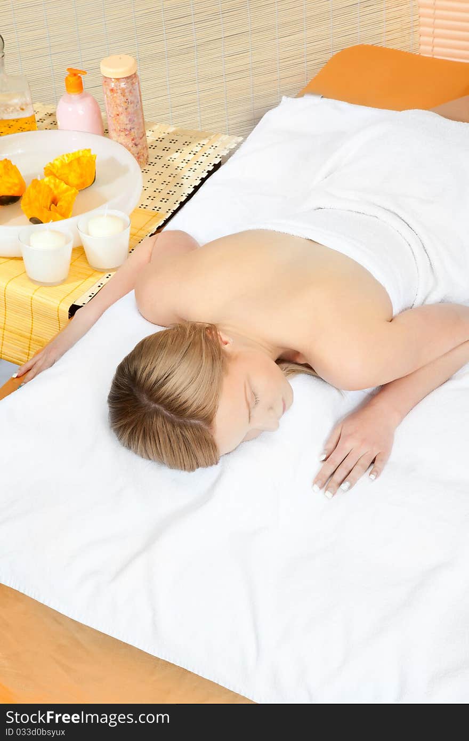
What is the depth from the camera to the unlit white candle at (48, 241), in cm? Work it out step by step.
Opposite edges: (29, 240), (66, 240)
Real span across the line of sight ≈ 7.8 cm
Span in the image = 66 - 29 = 37 px
Focal length ≈ 730 px
Distance = focal length × real span / span in the image = 730 × 7.8 / 37 = 153.9 cm
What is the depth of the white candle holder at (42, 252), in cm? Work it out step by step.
Opposite edges: (45, 226), (45, 285)
Real span across the line of sight ≈ 12.7 cm
Span in the image = 285 - 226 = 59 px
Distance = focal length × real span / span in the image = 730 × 12.7 / 59 = 157.1 cm
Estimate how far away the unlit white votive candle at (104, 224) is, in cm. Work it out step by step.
Opposite edges: (86, 230), (127, 223)
Real span across the line of sight ≈ 8.9 cm
Span in the image = √((127 - 86)² + (230 - 223)²) = 42 px
Distance = focal length × real span / span in the image = 730 × 8.9 / 42 = 154.7 cm
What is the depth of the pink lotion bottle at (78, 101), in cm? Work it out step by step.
Opposite edges: (79, 69), (79, 131)
Real span across the line of sight ≈ 16.4 cm
Span in the image = 131 - 69 = 62 px
Distance = focal length × real span / span in the image = 730 × 16.4 / 62 = 193.1 cm
